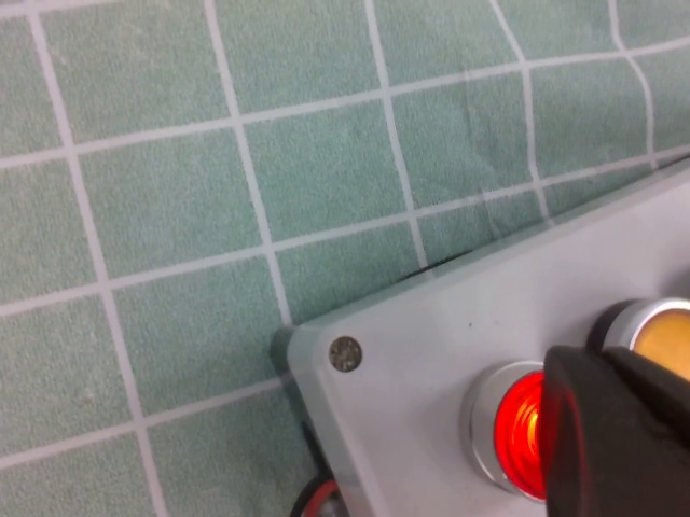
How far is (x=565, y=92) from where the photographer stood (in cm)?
21.4

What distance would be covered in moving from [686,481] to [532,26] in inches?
6.75

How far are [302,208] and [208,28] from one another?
5.8 cm

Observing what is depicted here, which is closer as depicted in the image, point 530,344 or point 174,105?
point 530,344

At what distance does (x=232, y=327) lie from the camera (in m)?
0.184

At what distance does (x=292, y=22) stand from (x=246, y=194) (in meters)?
0.054

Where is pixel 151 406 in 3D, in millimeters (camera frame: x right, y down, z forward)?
(-50, 38, 177)

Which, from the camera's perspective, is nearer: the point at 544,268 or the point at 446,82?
the point at 544,268

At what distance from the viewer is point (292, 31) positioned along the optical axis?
195mm

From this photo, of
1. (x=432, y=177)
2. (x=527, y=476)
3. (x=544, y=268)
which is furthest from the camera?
(x=432, y=177)

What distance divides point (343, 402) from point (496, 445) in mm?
29

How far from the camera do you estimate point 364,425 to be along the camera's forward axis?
12.4 centimetres

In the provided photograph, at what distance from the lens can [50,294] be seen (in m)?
0.174

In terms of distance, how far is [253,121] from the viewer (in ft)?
0.624

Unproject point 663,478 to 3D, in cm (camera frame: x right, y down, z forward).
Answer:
(3.8, 2.5, 7.8)

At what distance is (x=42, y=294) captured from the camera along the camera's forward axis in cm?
17.4

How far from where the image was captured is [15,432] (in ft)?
0.556

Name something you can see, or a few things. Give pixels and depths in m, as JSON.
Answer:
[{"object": "lit button", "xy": [516, 432], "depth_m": 0.117}, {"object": "box", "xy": [421, 357], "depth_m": 0.128}]
